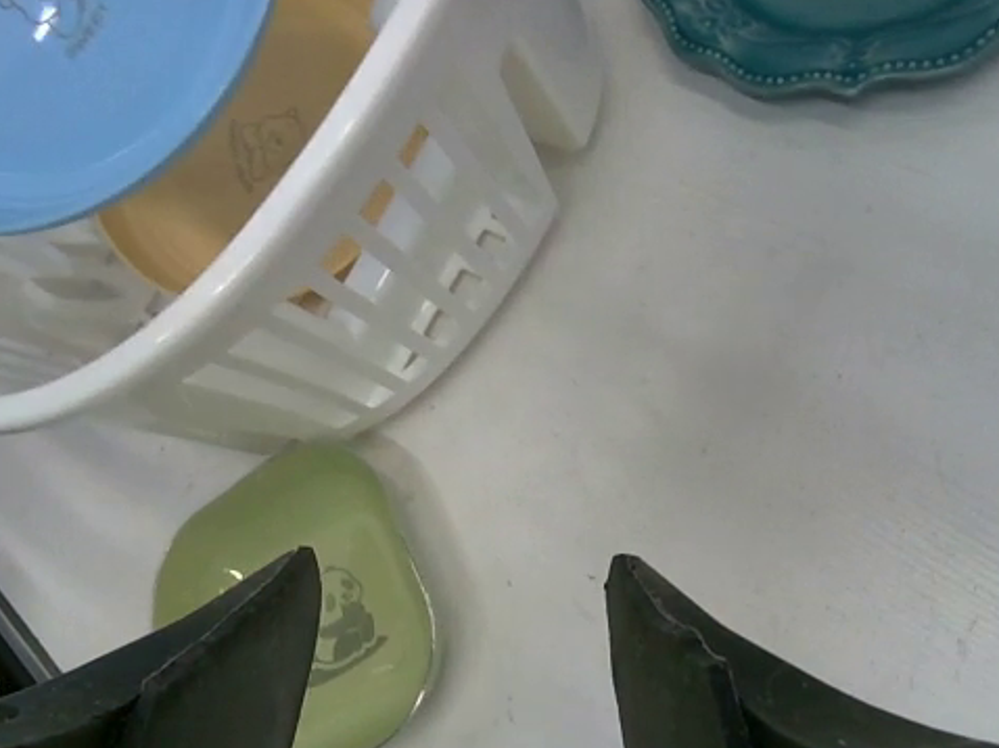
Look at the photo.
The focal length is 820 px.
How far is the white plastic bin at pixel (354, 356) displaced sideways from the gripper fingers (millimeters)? 52 millimeters left
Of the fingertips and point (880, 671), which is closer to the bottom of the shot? point (880, 671)
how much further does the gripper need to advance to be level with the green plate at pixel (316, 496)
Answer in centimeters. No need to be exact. 16 centimeters
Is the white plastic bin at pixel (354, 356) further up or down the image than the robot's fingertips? up
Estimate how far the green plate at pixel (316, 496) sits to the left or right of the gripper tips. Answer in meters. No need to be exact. 0.08 meters left
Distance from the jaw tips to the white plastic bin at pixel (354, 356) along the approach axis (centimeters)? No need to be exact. 17 centimeters
